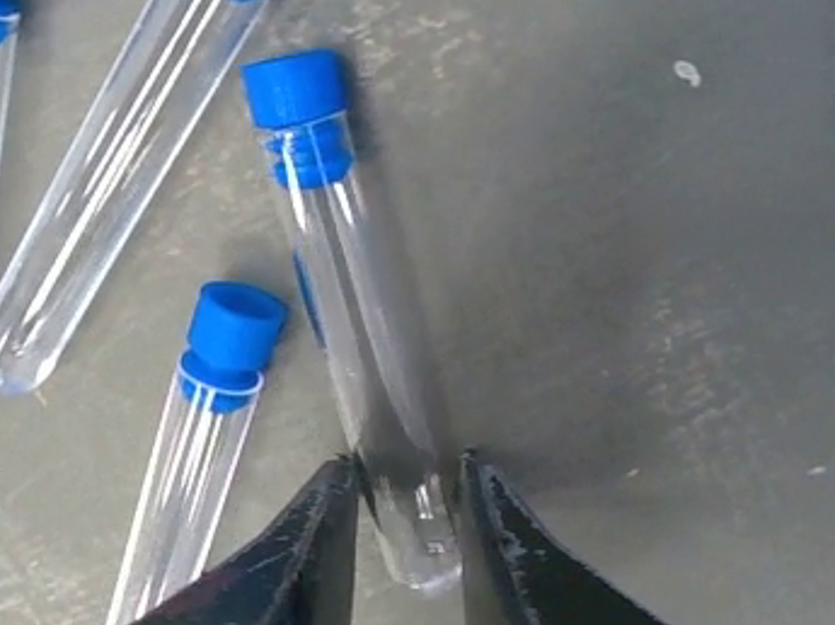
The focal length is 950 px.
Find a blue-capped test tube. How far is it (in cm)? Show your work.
Location: (354, 289)
Opposite edges: (317, 336), (412, 309)
Size in pixels = sqrt((412 - 317)^2 + (336 - 309)^2) = 99 px
Physical size ≈ 1.5 cm
Distance from the camera = focal length * physical size / size in pixels = 950 * 1.5 / 99 = 14.4 cm
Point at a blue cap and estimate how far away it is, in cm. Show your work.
Location: (235, 320)
Opposite edges: (210, 386), (251, 287)
Size in pixels = sqrt((251 - 210)^2 + (386 - 287)^2) = 107 px
Physical size ≈ 1.6 cm
Distance from the camera = focal length * physical size / size in pixels = 950 * 1.6 / 107 = 14.2 cm
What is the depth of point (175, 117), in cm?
13.4
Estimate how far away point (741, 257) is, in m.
0.134
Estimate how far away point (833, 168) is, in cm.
12.8
